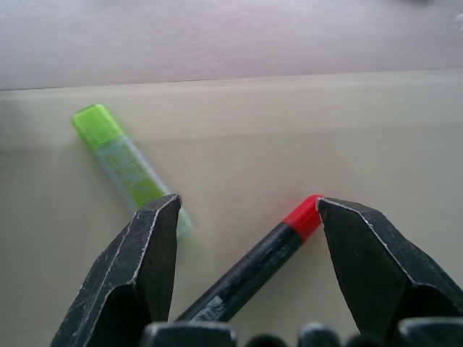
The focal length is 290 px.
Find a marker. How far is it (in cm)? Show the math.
Position in the image: (255, 266)
Edges: (246, 254), (268, 278)
Apparent span = sqrt((268 - 246)^2 + (278 - 254)^2) = 33 px
Physical span ≈ 1.7 cm
Distance from the camera = focal length * physical span / apparent span = 290 * 1.7 / 33 = 14.9 cm
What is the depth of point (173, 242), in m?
0.087
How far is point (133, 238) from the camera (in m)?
0.068
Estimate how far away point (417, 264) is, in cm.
6.1
